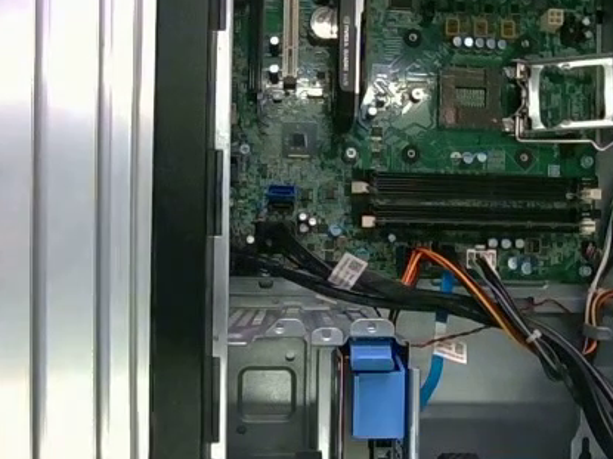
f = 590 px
### So which is further, the disk at pixel <375, 400> or the green motherboard at pixel <437, 71>?
The green motherboard.

### Say how far the disk at pixel <375, 400> is from the green motherboard at pixel <437, 71>. Measure in cm. Roughly is fine. Write numbers in words.
Twenty-three centimetres.

### Which one is more distant from the lens: the surface at <319, 288> or the surface at <403, 59>?
The surface at <403, 59>.

### Depth estimate for the grey drive cage at pixel <265, 394>, please. Measure in cm. Roughly is fine. Write numbers in words.
Thirty-eight centimetres.

### how far is the grey drive cage at pixel <265, 394> from the surface at <403, 59> in real life
Measure in cm. Roughly is fine. Write numbers in words.
Twenty-four centimetres.

### Give me the range from the camera to the surface at <523, 21>. Measure in cm. Roughly is fine. Write numbers in words.
Thirty-eight centimetres.

